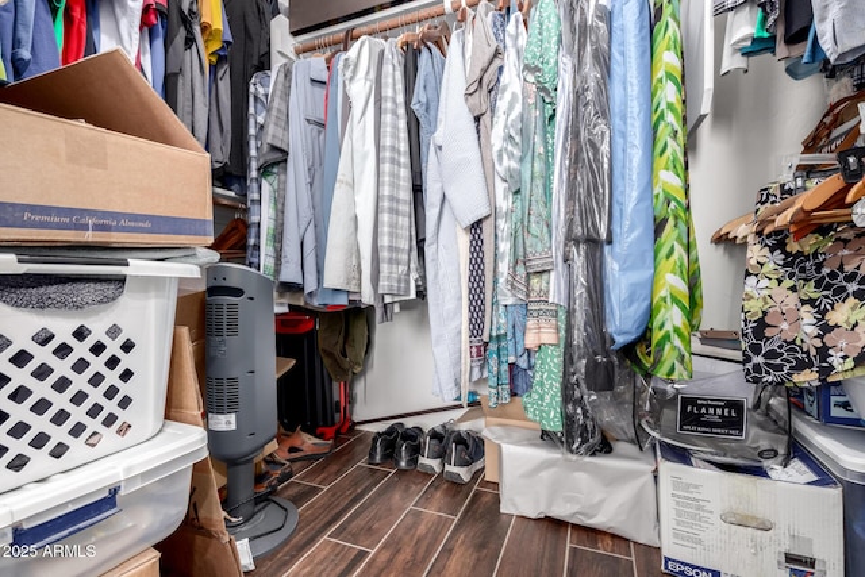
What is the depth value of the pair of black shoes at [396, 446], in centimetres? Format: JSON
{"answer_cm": 179.4}
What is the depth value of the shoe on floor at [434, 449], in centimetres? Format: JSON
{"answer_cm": 173.1}
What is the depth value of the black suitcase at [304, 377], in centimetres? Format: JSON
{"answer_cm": 200.5}
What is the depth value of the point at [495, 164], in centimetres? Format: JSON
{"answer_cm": 137.9}
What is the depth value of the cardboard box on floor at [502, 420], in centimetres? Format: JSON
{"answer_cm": 156.6}
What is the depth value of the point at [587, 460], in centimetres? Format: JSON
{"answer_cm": 133.6}
